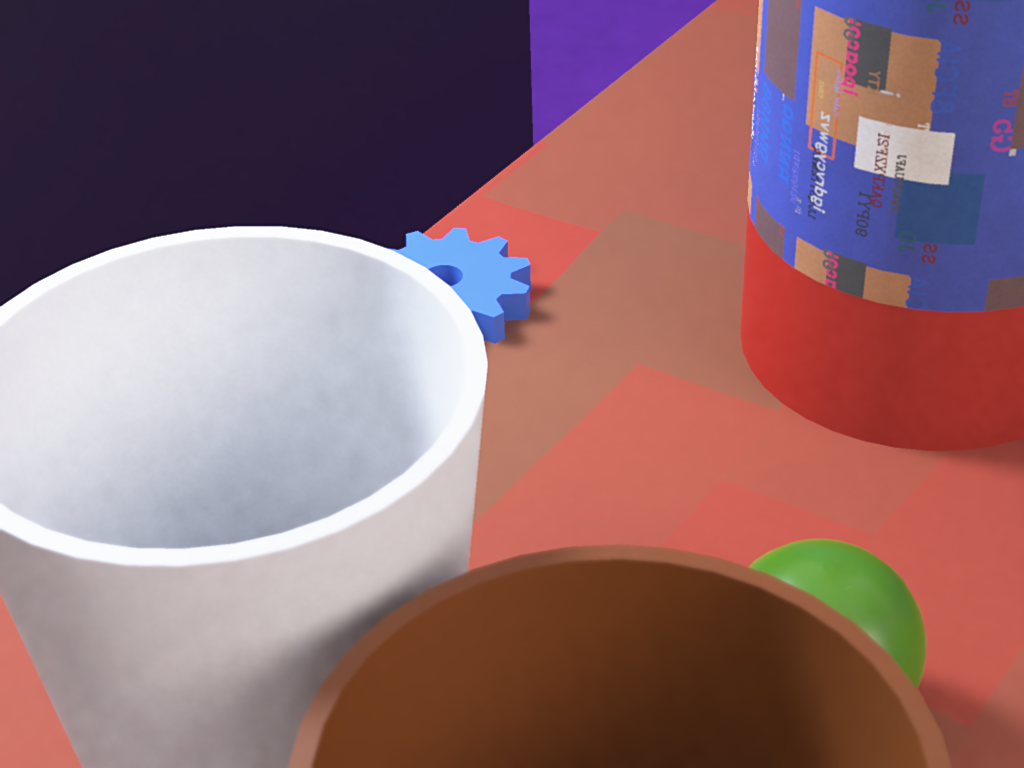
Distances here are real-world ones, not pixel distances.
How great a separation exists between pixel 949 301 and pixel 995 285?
10 millimetres

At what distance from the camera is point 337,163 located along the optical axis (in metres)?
0.968

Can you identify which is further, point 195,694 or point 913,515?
point 913,515

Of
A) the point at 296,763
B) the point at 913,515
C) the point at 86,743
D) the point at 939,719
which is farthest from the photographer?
the point at 913,515

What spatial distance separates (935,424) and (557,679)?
17.7 cm

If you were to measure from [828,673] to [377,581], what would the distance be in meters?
0.065

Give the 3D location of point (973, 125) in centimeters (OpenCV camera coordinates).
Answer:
(9.4, -5.3, 36.5)

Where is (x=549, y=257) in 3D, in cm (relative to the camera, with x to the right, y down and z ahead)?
(1.0, -3.5, 48.8)

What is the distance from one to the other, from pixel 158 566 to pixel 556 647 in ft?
0.201

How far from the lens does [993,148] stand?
1.208 feet

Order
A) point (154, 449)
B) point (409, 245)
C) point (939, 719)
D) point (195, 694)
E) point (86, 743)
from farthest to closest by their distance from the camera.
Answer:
point (409, 245) → point (939, 719) → point (154, 449) → point (86, 743) → point (195, 694)

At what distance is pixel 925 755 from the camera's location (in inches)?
8.89

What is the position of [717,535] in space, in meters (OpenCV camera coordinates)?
(0.046, 0.034, 0.398)

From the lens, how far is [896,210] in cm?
38.2

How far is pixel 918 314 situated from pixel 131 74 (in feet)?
1.664

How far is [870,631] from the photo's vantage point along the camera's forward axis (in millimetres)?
325

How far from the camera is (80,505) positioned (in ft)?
1.005

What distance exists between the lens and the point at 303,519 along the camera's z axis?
33.0cm

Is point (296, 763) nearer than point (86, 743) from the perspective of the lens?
Yes

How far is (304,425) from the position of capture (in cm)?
31.8

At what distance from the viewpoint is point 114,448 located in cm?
30.9

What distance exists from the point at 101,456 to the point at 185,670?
0.066 meters
